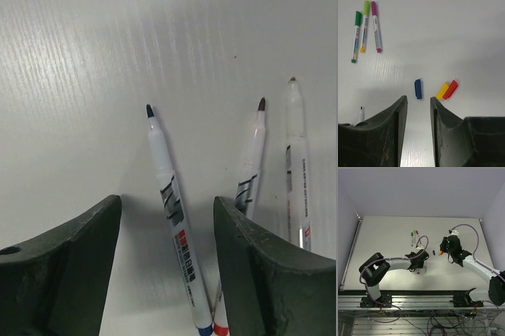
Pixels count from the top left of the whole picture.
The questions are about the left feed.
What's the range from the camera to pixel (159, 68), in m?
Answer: Roughly 0.138 meters
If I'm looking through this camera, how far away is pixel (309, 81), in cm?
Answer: Roughly 13.4 centimeters
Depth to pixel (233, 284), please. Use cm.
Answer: Roughly 9.5 centimeters
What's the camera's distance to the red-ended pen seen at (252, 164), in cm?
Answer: Roughly 14.2 centimeters
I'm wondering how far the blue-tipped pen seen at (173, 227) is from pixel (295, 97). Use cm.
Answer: Roughly 9.2 centimeters
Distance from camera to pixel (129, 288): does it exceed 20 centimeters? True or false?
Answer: False
